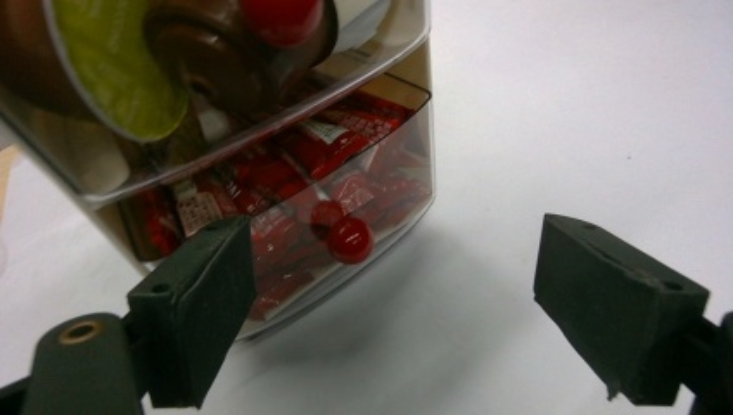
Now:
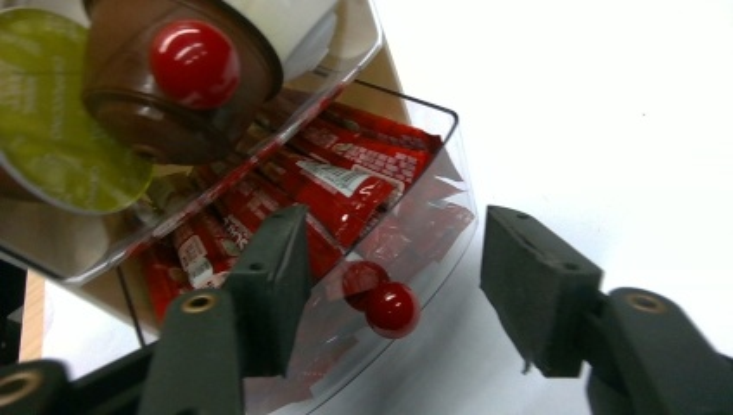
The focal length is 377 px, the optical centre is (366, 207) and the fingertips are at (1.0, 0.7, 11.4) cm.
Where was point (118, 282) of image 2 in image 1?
[122, 218]
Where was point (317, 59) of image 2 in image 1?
[364, 38]
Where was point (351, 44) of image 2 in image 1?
[396, 33]
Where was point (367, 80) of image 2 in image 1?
[397, 74]
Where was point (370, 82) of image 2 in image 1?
[399, 76]
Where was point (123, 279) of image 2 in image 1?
[126, 216]
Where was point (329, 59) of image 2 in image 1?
[372, 44]
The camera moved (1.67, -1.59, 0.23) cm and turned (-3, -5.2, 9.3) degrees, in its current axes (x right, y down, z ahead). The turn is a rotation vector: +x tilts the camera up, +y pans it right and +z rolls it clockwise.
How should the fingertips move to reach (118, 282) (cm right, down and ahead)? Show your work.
Match in image 1: (122, 218)
Lens distortion: small
With the camera's turn undone = (122, 218) rotated by (3, 5.2, -9.3) degrees = (171, 233)
Shift in x = 171 - 118 = 53 px
Pixels from centre = 171 - 366 = -195 px
Depth = (focal length × move right - pixels from centre × move ahead) / shift = (377 × 1.67 - (-195) × 0.23) / 53 = (629.59 - (-44.85)) / 53 = 674.44 / 53 = 12.7 cm
Right of the camera = (x - centre x) × depth / focal length = (118 - 366) × 12.7 / 377 = -8.4 cm
Down from the camera = (y - centre y) × depth / focal length = (282 - 207) × 12.7 / 377 = 2.5 cm
From the fingertips = (right, down, depth) - fingertips = (-8.4, 2.5, 12.7) - (1.0, 0.7, 11.4) = (-9.4, 1.8, 1.3) cm
If I closed now, would that point be between the fingertips? no
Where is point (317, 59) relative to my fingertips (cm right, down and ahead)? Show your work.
Match in image 1: (364, 38)
Lens distortion: small
With the camera's turn undone = (364, 38) rotated by (3, 5.2, -9.3) degrees = (369, 14)
Shift in x = 369 - 317 = 52 px
Pixels from centre = 369 - 366 = 3 px
Depth = (focal length × move right - pixels from centre × move ahead) / shift = (377 × 1.67 - 3 × 0.23) / 52 = (629.59 - 0.69) / 52 = 628.9 / 52 = 12.1 cm
Right of the camera = (x - centre x) × depth / focal length = (317 - 366) × 12.1 / 377 = -1.6 cm
Down from the camera = (y - centre y) × depth / focal length = (59 - 207) × 12.1 / 377 = -4.8 cm
From the fingertips = (right, down, depth) - fingertips = (-1.6, -4.8, 12.1) - (1.0, 0.7, 11.4) = (-2.6, -5.5, 0.7) cm
If I closed now, would that point be between the fingertips? no
